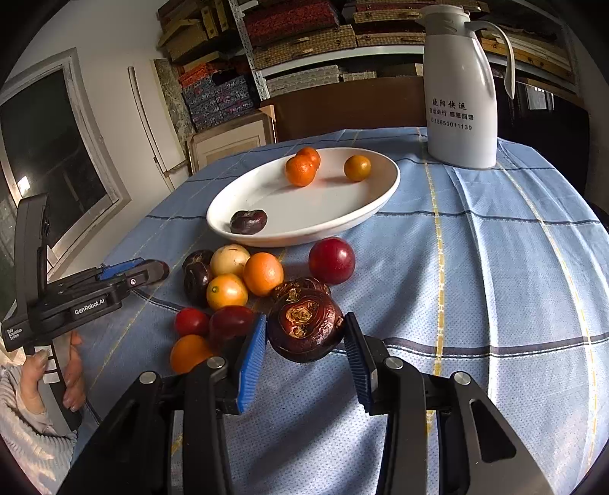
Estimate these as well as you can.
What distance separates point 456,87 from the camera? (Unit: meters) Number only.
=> 0.229
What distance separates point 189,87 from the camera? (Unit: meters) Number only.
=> 1.126
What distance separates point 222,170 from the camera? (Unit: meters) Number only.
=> 0.564
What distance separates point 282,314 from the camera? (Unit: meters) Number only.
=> 0.117
